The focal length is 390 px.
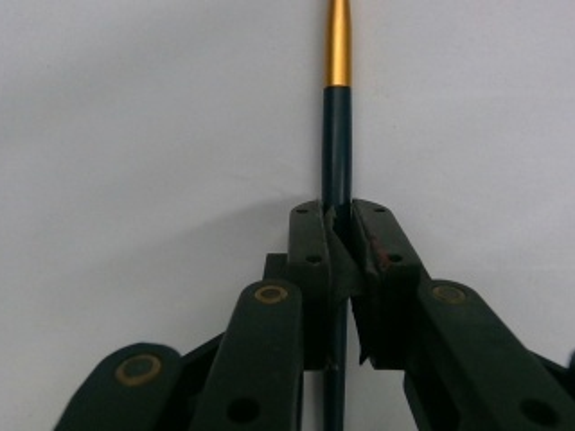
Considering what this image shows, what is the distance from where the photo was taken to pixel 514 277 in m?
0.108

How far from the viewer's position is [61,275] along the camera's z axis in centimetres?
10.9

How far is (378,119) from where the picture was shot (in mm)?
108

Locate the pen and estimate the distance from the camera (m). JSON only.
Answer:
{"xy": [336, 135], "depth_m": 0.102}

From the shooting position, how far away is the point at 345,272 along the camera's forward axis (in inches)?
3.11

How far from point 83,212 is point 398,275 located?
0.087 meters

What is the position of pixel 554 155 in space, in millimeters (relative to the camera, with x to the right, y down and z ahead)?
(75, -17, 107)

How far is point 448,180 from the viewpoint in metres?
0.108

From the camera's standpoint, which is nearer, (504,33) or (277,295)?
(277,295)

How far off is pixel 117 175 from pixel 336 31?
72 millimetres

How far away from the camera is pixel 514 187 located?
0.107 meters

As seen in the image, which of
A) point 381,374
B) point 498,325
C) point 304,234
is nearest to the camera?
point 498,325

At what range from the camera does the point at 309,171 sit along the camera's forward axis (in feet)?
0.343

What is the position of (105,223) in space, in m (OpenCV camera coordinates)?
(-0.051, 0.002, 0.109)

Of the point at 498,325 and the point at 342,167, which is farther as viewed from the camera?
the point at 342,167

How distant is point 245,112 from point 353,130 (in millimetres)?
30

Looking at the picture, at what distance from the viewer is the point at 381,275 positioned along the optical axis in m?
0.070

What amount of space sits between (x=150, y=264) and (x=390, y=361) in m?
0.069
